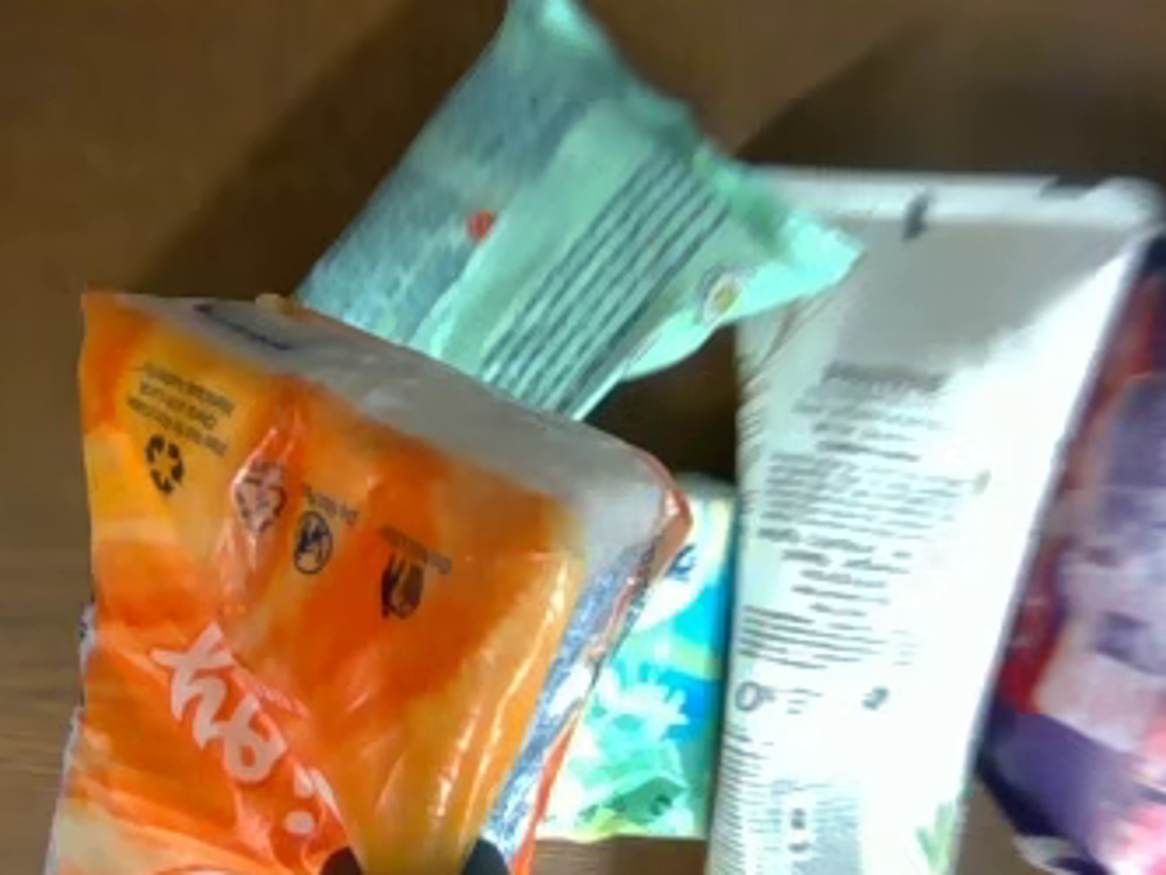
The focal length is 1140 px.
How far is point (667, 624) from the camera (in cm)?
24.2
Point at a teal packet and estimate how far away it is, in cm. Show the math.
Position in the image: (568, 239)
Edges: (423, 133), (705, 334)
Size in pixels = √((705 − 423)² + (334 − 133)²) = 346 px
Real size ≈ 6.7 cm
Depth = focal length × real size ÷ size in pixels = 1140 × 6.7 ÷ 346 = 22.1 cm
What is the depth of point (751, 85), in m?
0.250
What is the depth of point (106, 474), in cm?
11.0
